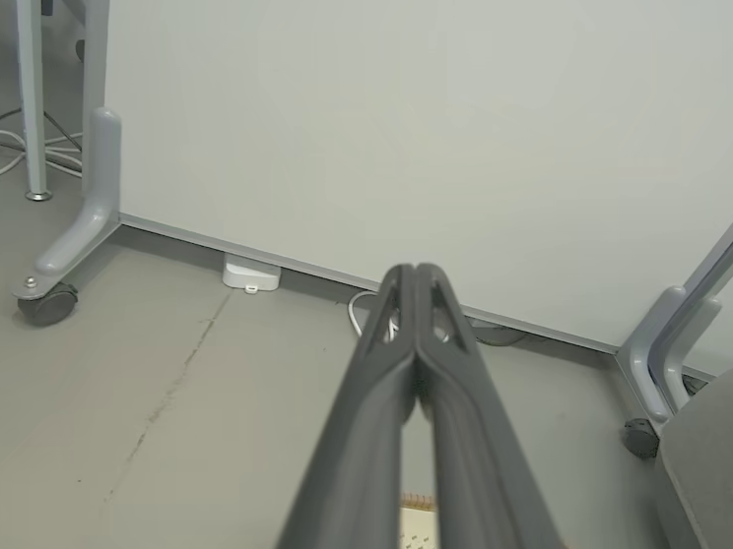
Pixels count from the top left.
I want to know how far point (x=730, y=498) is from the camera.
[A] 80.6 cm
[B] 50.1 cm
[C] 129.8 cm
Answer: B
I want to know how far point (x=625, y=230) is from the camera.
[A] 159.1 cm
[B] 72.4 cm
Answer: B
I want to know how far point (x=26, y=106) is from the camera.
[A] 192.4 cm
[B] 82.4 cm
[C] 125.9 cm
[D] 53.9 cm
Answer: B
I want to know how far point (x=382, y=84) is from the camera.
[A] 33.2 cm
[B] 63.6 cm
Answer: B
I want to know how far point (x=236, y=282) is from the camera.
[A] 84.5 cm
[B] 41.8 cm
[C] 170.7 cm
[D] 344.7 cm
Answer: A
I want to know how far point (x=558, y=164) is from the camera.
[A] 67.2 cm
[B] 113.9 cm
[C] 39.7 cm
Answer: A
